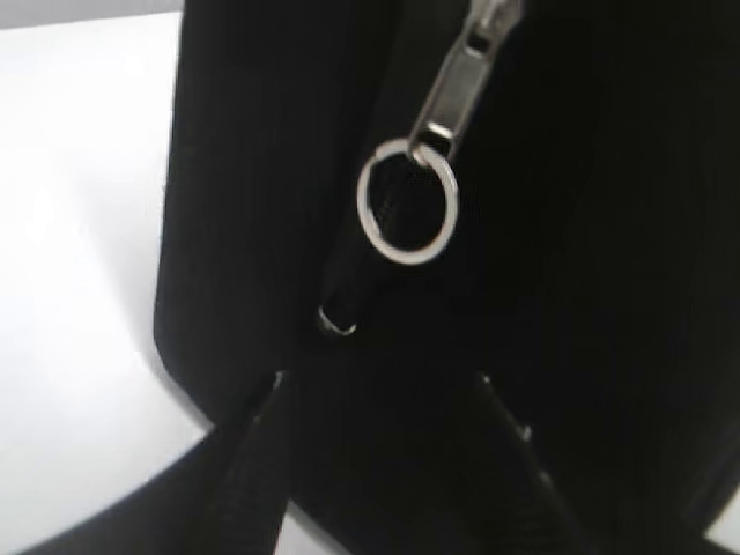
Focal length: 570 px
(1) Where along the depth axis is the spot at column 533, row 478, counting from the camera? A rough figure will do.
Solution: 8 centimeters.
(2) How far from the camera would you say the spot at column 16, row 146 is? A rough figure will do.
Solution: 23 centimeters.
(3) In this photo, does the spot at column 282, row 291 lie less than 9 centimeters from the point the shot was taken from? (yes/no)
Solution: No.
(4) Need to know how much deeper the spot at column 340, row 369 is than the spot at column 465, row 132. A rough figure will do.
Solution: 3 centimeters.
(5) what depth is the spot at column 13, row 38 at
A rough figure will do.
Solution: 29 centimeters.
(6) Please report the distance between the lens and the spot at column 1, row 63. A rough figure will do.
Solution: 27 centimeters.
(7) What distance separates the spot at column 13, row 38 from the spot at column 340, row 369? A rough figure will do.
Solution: 27 centimeters.
